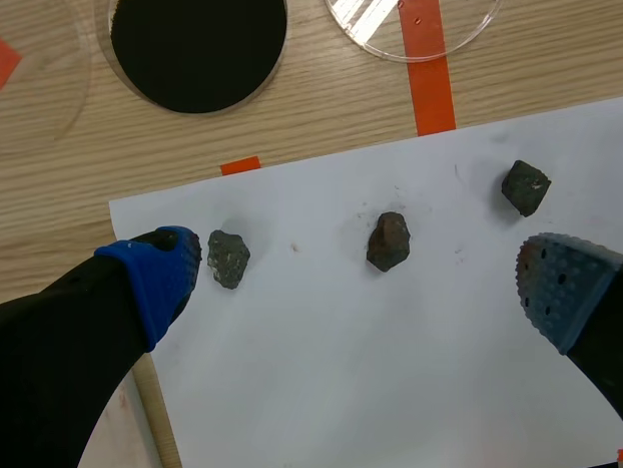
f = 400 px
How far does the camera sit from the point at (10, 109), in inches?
Approx. 7.6 in
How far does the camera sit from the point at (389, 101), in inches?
Approx. 7.8 in
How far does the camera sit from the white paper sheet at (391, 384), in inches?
Approx. 8.6 in
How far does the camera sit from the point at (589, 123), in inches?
Approx. 7.9 in
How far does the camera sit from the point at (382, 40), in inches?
Approx. 7.6 in
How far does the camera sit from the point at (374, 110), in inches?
Approx. 7.8 in
